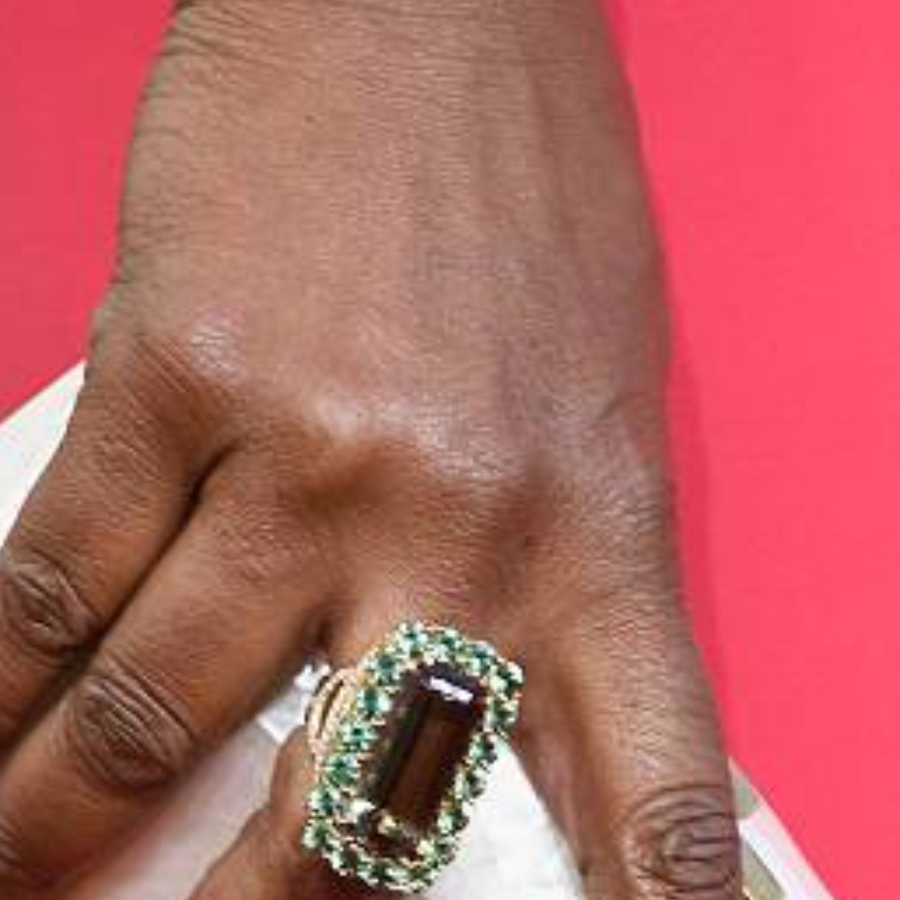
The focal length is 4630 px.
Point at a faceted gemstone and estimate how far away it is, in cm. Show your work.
Position in the image: (421, 751)
Opposite edges: (386, 838), (453, 670)
Size in the image = sqrt((453 - 386)^2 + (838 - 670)^2) = 181 px
True size: about 2.2 cm
Depth = focal length * true size / size in the image = 4630 * 2.2 / 181 = 56.3 cm
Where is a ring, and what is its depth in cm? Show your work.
Position in the image: (404, 751)
Opposite edges: (351, 873), (460, 632)
Size in the image = sqrt((460 - 351)^2 + (873 - 632)^2) = 265 px
True size: about 3.3 cm
Depth = focal length * true size / size in the image = 4630 * 3.3 / 265 = 57.7 cm
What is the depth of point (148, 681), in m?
0.59
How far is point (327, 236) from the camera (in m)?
0.59
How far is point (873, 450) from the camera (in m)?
0.65
